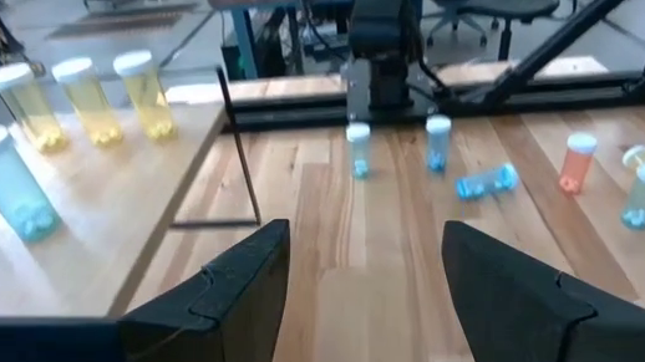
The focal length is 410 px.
**If the yellow bottle at (133, 66) were spun around to face directly toward the pink medicine bottle at (582, 143), which side of the picture would it be facing, right or left?**
right

**Reading the photo left to right like a line of English text, do you come to the pink medicine bottle at (582, 143) before or after the photo's centre?**
after

**If objects in the photo were listed from top to bottom, which of the yellow bottle at (133, 66) or the pink medicine bottle at (582, 143) would come later?**
the pink medicine bottle

